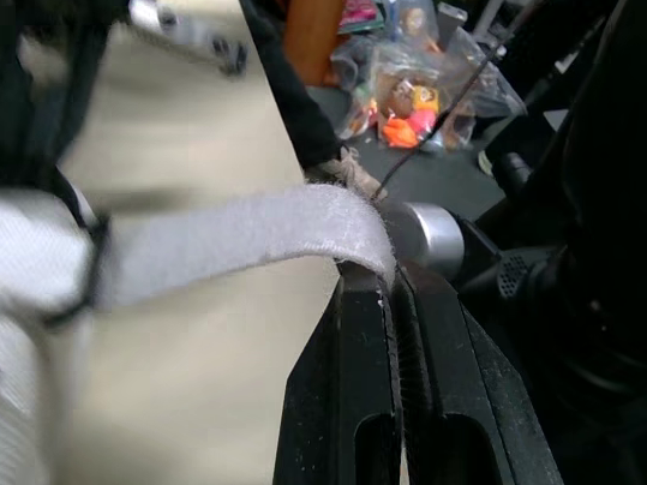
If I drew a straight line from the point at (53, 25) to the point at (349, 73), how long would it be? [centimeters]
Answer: 121.4 centimeters
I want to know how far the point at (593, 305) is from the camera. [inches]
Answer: 9.5 inches
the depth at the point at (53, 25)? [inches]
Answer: 6.0 inches
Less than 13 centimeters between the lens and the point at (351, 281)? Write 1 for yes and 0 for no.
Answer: 1
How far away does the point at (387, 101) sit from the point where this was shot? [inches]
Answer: 50.2 inches
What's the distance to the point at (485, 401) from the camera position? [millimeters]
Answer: 61 millimeters
